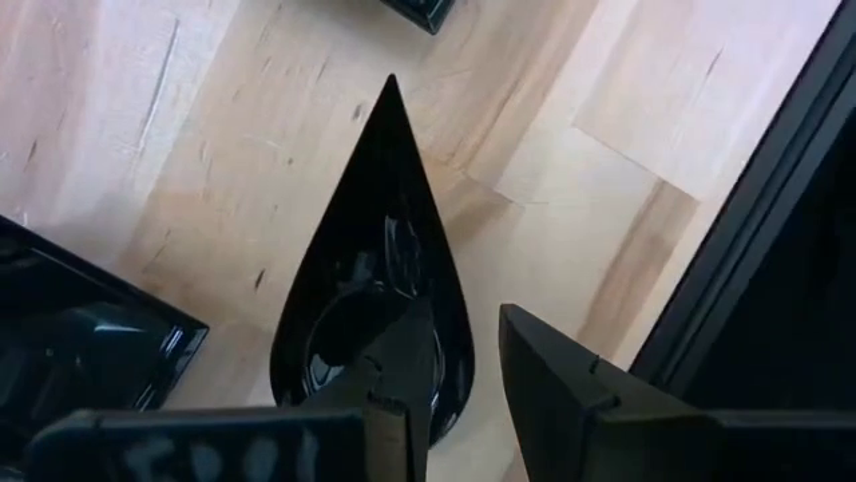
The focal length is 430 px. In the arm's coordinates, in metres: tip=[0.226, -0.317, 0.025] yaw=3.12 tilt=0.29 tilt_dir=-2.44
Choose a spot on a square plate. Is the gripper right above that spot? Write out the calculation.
Square plate: at (80, 322)
Going straight down, the gripper lands at: (470, 319)
Offset right in the image: about -0.090 m
Offset up in the image: about 0.004 m
Image right, in the arm's axes = (cos(yaw), sin(yaw)) = (cos(3.12), sin(3.12)) = (-1.000, 0.022)
Image up, in the arm's axes = (-sin(yaw), cos(yaw)) = (-0.022, -1.000)
Move = offset right * image right + offset up * image up = -0.090 * (-1.000, 0.022) + 0.004 * (-0.022, -1.000) = (0.090, -0.006) m
Goal = tip + move = (0.226, -0.317) + (0.090, -0.006) = (0.316, -0.323) m
Length of the move = sqrt(0.090^2 + (-0.006)^2) = 0.090 m
Lined up (within 0.02 m)? 0.090 >= 0.02, so no
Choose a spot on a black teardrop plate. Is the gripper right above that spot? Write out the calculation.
Black teardrop plate: at (375, 255)
Going straight down, the gripper lands at: (470, 319)
Offset right in the image: about -0.023 m
Offset up in the image: about 0.016 m
Image right, in the arm's axes = (cos(yaw), sin(yaw)) = (cos(3.12), sin(3.12)) = (-1.000, 0.022)
Image up, in the arm's axes = (-sin(yaw), cos(yaw)) = (-0.022, -1.000)
Move = offset right * image right + offset up * image up = -0.023 * (-1.000, 0.022) + 0.016 * (-0.022, -1.000) = (0.023, -0.017) m
Goal = tip + move = (0.226, -0.317) + (0.023, -0.017) = (0.249, -0.334) m
Length of the move = sqrt(0.023^2 + (-0.017)^2) = 0.029 m
Lined up (within 0.02 m)? 0.029 >= 0.02, so no
